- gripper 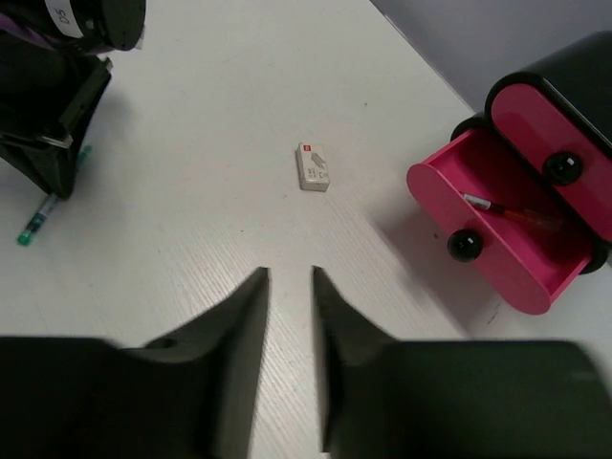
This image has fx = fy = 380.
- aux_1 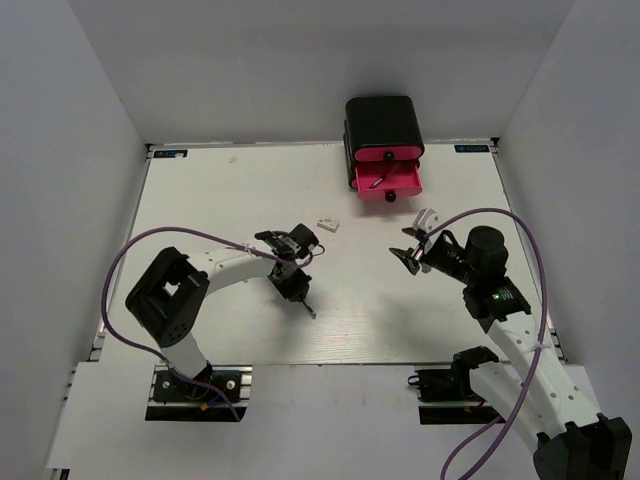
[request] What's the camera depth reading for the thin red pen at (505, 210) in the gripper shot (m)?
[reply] Estimated at 0.387 metres.
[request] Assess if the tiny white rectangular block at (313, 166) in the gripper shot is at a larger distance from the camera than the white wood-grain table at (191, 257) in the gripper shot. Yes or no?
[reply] Yes
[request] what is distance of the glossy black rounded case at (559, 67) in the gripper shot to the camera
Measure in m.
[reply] Estimated at 0.343 metres.
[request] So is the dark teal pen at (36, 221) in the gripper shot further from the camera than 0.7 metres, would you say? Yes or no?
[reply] No
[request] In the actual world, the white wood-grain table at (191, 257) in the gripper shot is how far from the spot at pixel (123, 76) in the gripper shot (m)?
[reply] Approximately 0.241 metres.
